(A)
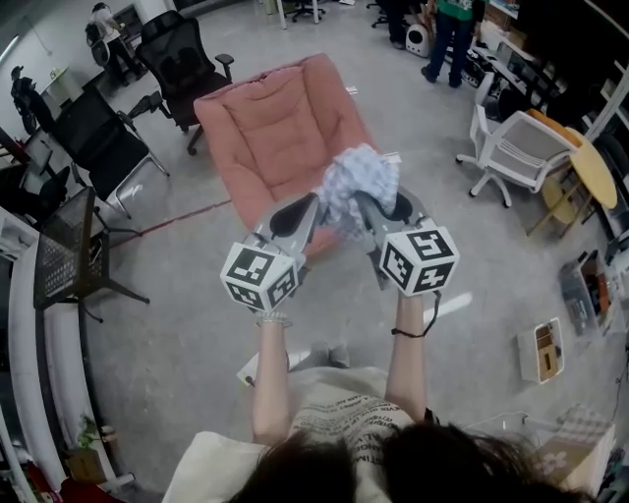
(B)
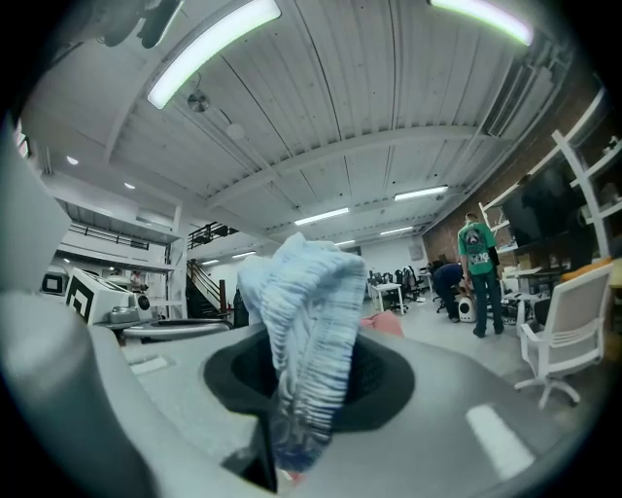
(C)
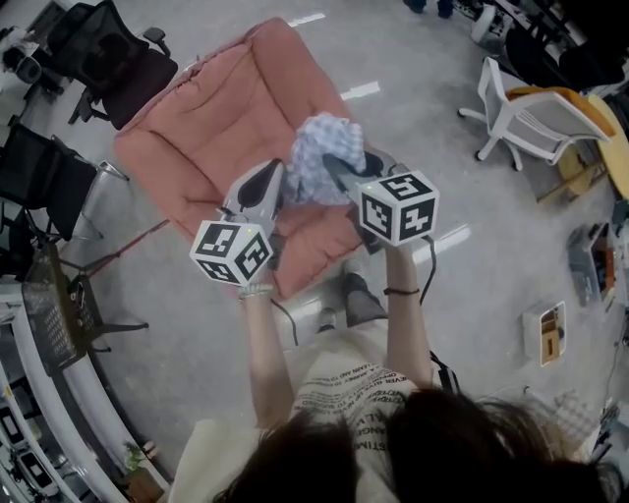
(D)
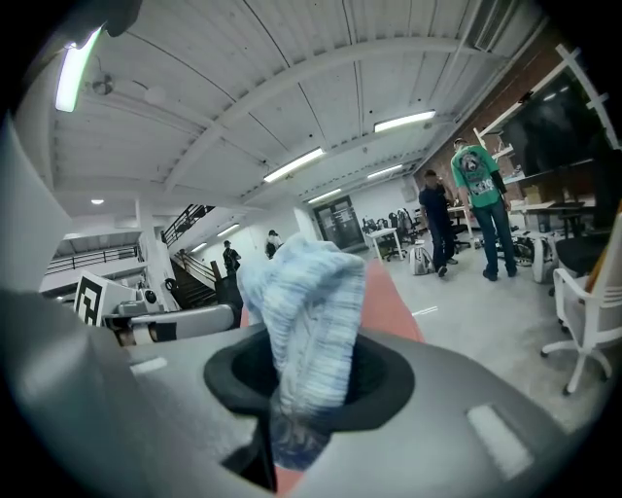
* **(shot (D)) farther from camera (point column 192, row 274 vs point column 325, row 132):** point column 192, row 274
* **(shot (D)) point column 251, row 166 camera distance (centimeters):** 272
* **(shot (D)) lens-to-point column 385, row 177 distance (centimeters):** 477
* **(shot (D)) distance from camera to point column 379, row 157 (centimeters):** 392
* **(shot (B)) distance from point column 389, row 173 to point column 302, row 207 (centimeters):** 209
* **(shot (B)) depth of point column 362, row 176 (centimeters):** 263
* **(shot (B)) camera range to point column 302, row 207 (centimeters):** 355
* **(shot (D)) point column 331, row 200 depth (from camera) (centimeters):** 500
